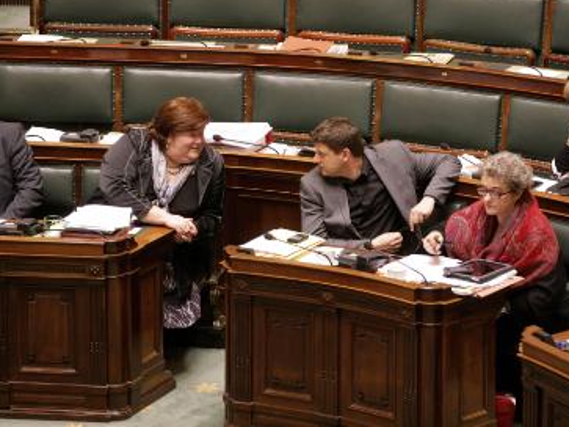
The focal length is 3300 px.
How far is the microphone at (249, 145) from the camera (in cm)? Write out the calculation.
Opposite edges: (213, 139), (278, 149)
True span parallel to the image plane ≈ 20.3 cm
Span in pixels = √((278 - 213)² + (149 - 139)²) = 66 px
Depth = focal length · true span / span in pixels = 3300 · 20.3 / 66 = 1015.0 cm
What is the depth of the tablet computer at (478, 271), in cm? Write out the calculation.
Opposite edges: (443, 268), (505, 274)
True span parallel to the image plane ≈ 15.6 cm
Span in pixels = √((505 - 443)² + (274 - 268)²) = 62 px
Depth = focal length · true span / span in pixels = 3300 · 15.6 / 62 = 830.3 cm
